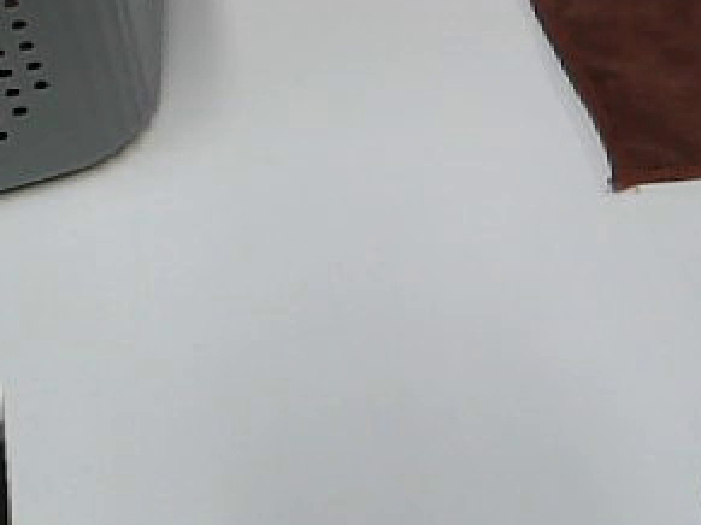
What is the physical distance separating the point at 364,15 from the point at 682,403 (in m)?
0.23

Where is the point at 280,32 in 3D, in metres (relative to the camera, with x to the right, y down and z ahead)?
(-0.031, -0.103, 0.525)

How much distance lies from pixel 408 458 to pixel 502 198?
115 mm

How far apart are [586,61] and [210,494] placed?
24.0 centimetres

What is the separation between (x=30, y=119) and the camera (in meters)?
0.45

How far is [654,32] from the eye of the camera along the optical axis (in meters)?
0.51

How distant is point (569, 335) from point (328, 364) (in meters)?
0.09

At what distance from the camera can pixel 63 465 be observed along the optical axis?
409 millimetres

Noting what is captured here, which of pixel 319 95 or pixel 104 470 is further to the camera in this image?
pixel 319 95

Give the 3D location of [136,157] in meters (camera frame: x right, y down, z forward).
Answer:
(-0.088, -0.043, 0.487)

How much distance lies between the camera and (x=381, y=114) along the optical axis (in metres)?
0.49

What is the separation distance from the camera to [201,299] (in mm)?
444

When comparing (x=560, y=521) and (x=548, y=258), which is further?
(x=548, y=258)

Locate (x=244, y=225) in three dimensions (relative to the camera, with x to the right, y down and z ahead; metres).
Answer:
(-0.041, -0.015, 0.463)

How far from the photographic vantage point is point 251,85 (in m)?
0.51

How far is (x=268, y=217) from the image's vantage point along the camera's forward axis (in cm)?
46.4

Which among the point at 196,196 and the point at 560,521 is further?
the point at 196,196

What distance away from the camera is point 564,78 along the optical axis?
0.50m

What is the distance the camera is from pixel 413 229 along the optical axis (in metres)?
0.46

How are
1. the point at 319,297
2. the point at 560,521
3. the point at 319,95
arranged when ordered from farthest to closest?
1. the point at 319,95
2. the point at 319,297
3. the point at 560,521

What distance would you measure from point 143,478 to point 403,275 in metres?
0.12

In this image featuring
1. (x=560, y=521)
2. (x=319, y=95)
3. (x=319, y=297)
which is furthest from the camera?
(x=319, y=95)

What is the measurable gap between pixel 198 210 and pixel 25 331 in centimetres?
7.9
